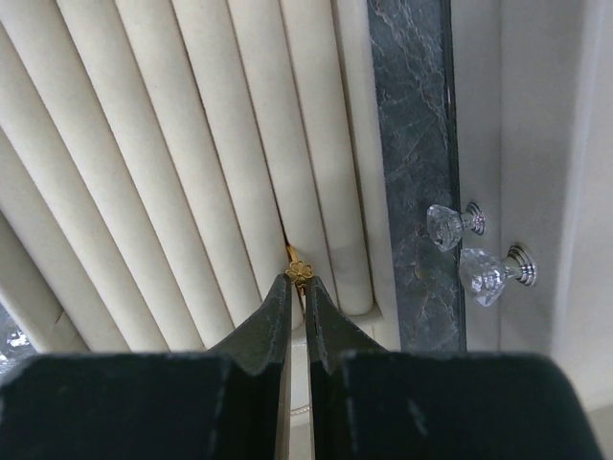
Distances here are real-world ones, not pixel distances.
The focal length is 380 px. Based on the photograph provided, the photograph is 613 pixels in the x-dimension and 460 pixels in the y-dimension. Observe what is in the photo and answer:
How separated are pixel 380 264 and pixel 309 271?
3.3 cm

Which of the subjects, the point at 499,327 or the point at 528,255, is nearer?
the point at 528,255

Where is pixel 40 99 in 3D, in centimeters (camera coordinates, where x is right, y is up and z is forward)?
(-8.8, 4.4, 12.3)

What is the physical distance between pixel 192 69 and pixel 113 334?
4.61 inches

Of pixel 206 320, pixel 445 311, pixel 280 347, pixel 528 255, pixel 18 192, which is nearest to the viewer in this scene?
pixel 280 347

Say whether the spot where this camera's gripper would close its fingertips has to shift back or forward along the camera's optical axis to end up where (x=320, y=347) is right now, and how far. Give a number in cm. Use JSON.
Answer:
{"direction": "back", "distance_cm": 7.0}

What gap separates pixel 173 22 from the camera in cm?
11.8

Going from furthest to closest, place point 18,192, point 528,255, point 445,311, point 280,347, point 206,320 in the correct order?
1. point 445,311
2. point 206,320
3. point 18,192
4. point 528,255
5. point 280,347

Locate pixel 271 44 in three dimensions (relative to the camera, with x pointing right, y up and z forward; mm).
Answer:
(-11, 62, 124)

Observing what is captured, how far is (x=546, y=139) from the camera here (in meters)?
0.092

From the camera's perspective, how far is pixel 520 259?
115 millimetres

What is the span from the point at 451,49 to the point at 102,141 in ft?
0.422

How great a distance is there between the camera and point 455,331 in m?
0.201

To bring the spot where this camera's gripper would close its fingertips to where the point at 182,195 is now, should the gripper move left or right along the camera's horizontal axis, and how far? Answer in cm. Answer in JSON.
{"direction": "left", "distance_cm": 4.5}

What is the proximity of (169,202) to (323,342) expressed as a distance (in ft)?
0.299

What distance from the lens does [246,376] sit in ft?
0.136

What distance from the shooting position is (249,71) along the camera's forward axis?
128 mm

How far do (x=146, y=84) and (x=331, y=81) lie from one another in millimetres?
64

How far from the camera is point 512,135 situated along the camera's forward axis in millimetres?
106

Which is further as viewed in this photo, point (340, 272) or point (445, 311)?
point (445, 311)

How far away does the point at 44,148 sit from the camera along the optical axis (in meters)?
0.130

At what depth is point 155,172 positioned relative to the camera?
139 mm

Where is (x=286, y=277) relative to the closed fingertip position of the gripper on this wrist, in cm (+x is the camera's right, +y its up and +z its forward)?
(-0.5, 0.3, -0.8)

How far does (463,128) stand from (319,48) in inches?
2.37

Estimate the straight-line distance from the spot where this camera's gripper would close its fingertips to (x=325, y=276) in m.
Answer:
0.019

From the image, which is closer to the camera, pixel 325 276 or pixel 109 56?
pixel 109 56

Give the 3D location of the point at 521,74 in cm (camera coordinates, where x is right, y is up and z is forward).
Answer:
(5.5, 4.0, 9.5)
